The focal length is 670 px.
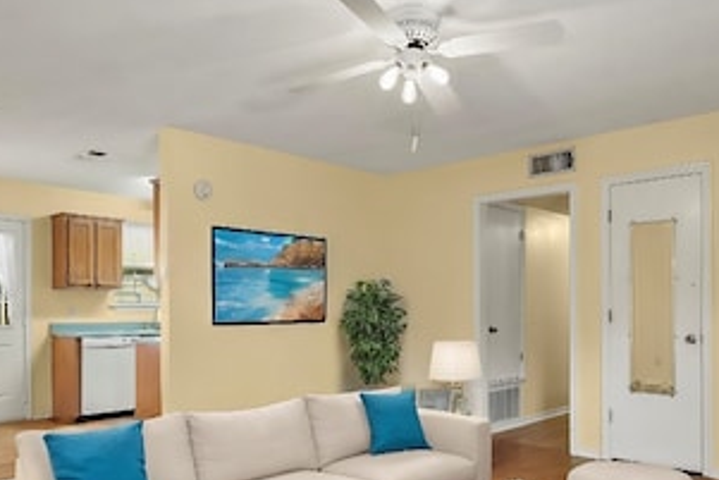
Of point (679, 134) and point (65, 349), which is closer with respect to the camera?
point (679, 134)

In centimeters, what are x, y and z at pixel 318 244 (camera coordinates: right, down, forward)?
(-37, 7, 613)

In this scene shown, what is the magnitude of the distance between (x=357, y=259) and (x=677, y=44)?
366cm

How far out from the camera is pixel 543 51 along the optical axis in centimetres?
366

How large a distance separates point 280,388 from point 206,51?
3105mm

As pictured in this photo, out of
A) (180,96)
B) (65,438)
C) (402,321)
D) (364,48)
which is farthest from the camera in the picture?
(402,321)

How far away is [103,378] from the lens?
7099 millimetres

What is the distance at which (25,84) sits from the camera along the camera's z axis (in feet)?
13.6

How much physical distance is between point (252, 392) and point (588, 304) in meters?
2.84

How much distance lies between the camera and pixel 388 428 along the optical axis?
146 inches

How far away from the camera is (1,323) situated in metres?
7.06

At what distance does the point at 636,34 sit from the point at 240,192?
320 cm

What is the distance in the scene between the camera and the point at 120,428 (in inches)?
110

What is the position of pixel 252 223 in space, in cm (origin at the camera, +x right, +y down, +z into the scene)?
(-89, -11, 556)

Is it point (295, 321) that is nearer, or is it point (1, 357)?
point (295, 321)

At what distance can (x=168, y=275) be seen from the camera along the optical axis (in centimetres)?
493

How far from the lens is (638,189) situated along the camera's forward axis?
5142 mm

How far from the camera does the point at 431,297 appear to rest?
650 cm

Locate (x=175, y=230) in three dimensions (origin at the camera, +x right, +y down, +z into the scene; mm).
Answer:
(-1357, -50, 4980)

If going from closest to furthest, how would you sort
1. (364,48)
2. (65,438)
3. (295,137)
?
(65,438)
(364,48)
(295,137)

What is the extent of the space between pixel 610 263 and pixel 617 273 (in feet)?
0.31

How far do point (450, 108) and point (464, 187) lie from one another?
172cm

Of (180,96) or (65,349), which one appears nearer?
(180,96)
